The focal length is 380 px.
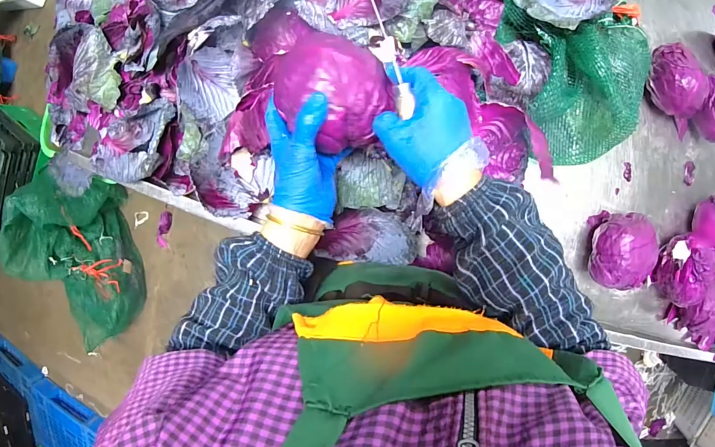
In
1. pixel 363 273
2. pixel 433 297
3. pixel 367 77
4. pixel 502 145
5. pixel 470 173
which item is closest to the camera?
pixel 470 173

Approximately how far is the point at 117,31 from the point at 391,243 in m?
0.61

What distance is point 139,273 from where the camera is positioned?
139.1cm

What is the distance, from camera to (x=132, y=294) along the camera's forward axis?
52.03 inches

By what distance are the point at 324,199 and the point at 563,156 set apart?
0.34 meters

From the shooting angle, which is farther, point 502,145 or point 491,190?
point 502,145

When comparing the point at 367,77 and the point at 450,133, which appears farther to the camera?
the point at 367,77

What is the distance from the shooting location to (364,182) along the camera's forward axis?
48.0 cm

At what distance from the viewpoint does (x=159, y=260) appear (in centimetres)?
140.4

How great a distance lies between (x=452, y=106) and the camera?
30.1cm

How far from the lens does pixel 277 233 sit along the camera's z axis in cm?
35.9

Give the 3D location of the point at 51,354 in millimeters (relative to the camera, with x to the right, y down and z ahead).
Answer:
(-1670, 766, 1469)

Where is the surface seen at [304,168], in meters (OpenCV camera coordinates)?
(-0.047, -0.049, 0.333)

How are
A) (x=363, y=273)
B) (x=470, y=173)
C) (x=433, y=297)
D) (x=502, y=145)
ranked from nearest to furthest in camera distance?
(x=470, y=173) → (x=433, y=297) → (x=363, y=273) → (x=502, y=145)

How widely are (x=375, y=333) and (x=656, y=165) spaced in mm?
608

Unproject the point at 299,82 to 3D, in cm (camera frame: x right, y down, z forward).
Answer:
(-5.2, -12.7, 32.2)

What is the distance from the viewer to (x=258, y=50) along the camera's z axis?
458mm

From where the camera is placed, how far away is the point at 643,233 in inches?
16.67

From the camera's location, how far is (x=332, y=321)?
25.6 cm

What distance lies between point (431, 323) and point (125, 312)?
1396 mm

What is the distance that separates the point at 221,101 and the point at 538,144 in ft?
1.51

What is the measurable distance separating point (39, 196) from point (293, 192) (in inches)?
49.68
